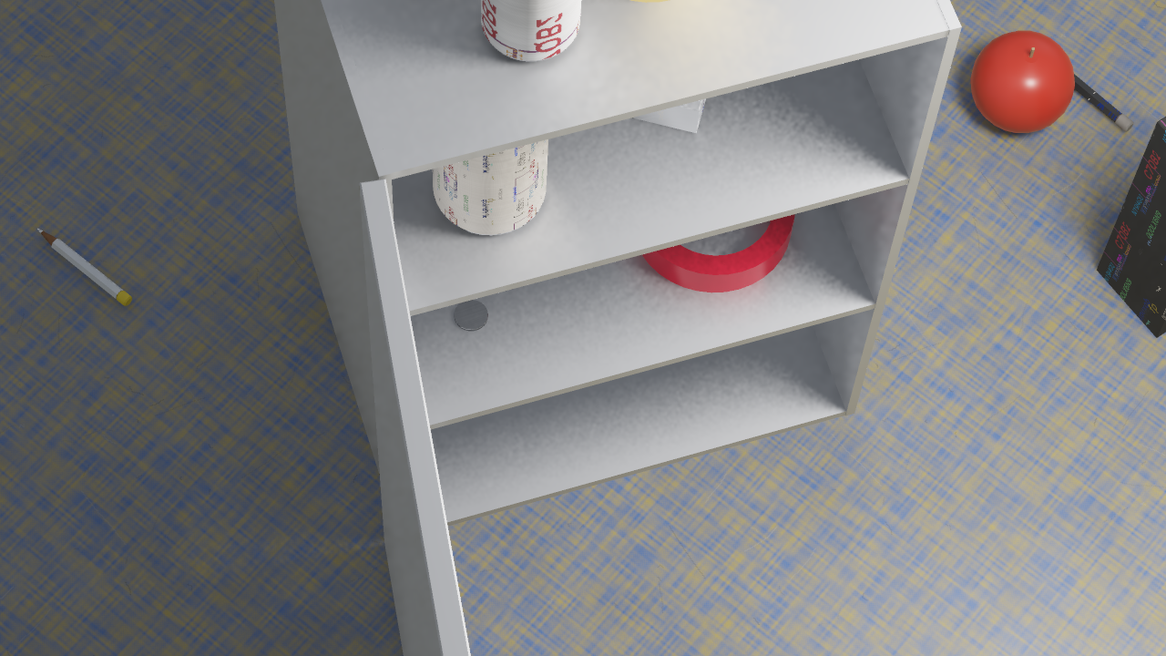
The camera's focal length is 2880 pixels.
What's nearer the camera in this picture, the spot at pixel (373,3) or the pencil at (87,269)? Answer: The spot at pixel (373,3).
Depth reading at the coin at (471,315)? Roughly is fine. Answer: 1.8 m.
How far away does the spot at pixel (400,596) sit from the point where this was shot? Roughly is fine. Answer: 1.8 m.
depth of the spot at pixel (332,307)
Roughly is fine. Answer: 2.0 m.
Which is farther from the spot the photo was taken from, the spot at pixel (1097,94) or the spot at pixel (745,77)? Answer: The spot at pixel (1097,94).
how far between the pencil at (87,269) and the coin at (471,315)
Roughly is fine. Answer: 0.3 m.
Tell me the distance from the viewpoint to the spot at pixel (1017,71). Roughly is fine. Answer: 2.0 m.
